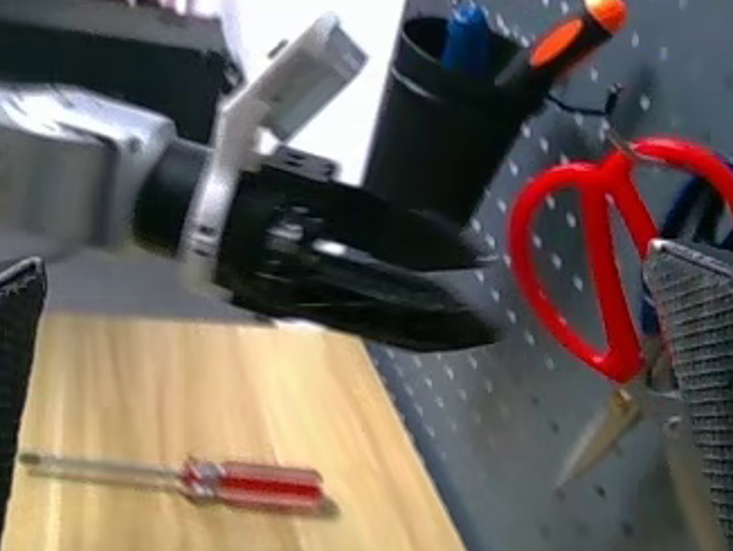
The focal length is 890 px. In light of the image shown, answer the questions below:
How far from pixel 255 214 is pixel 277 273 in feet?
0.080

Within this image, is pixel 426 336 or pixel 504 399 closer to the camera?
pixel 426 336

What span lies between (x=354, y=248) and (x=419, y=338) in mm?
43

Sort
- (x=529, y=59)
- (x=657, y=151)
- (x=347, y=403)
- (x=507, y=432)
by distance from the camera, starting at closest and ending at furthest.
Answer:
1. (x=657, y=151)
2. (x=529, y=59)
3. (x=507, y=432)
4. (x=347, y=403)

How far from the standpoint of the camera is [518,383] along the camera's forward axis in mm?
540

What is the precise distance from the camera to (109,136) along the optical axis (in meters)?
0.335

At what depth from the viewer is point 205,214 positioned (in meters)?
0.339

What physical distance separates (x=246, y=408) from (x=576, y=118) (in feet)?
0.993

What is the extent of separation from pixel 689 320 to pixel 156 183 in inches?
10.73

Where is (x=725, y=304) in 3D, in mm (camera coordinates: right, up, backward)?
(36, -3, -95)

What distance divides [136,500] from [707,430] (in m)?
0.464

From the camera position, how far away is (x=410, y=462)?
620mm

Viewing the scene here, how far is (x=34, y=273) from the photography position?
10.0 cm

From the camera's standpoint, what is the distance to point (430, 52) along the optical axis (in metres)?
0.467

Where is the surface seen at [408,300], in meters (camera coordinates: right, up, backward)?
(0.015, -0.009, -0.343)

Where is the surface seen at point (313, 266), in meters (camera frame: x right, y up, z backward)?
(-0.021, 0.004, -0.340)

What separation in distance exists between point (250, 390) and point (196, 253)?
31.7cm

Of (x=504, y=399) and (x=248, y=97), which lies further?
(x=504, y=399)

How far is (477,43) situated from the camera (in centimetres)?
40.3

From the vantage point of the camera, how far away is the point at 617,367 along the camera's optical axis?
1.209ft

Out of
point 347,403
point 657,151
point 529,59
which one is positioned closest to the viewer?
point 657,151

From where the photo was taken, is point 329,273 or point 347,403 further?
point 347,403

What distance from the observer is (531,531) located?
1.721 ft
